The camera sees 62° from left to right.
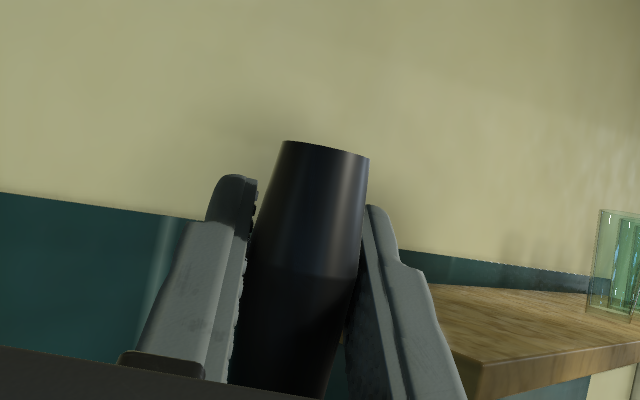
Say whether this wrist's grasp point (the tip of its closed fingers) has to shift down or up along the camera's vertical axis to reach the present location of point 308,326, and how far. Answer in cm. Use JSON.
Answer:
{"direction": "down", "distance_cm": 2.1}

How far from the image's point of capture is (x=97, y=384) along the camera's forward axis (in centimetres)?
5.9

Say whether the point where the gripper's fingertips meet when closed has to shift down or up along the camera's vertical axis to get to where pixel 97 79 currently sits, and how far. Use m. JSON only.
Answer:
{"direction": "up", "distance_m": 0.091}

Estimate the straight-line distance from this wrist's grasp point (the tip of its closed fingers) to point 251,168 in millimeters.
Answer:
342

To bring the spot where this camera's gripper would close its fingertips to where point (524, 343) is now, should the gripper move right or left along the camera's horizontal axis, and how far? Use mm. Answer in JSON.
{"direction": "right", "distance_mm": 171}

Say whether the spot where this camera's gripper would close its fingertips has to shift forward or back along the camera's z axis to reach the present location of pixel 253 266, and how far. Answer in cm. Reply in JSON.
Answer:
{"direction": "back", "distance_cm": 3.6}

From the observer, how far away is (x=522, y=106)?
2.754 feet

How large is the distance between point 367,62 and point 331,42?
0.06 metres

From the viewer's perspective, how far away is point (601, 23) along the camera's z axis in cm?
101.2

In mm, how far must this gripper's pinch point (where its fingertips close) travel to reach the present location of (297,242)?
40

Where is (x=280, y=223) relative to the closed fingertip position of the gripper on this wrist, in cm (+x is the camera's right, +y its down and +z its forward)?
(-0.2, -0.1, -3.8)

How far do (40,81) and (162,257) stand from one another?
6.23 inches

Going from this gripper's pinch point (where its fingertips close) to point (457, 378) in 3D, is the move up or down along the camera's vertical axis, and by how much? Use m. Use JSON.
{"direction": "down", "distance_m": 0.026}

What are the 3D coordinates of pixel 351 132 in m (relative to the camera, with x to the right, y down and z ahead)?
(0.034, -0.072, 0.574)

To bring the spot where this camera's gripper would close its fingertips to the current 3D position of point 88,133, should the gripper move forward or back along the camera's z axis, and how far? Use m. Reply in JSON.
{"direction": "forward", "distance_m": 0.230}

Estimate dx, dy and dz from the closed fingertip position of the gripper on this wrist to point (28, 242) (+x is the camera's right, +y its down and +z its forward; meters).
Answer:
(-0.190, 0.023, 0.209)

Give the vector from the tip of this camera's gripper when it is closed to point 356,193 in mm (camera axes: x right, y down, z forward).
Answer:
(14, -7, -35)

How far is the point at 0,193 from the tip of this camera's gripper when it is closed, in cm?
27.7

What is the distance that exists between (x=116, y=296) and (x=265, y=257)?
336mm

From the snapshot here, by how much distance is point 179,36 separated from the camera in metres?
0.42
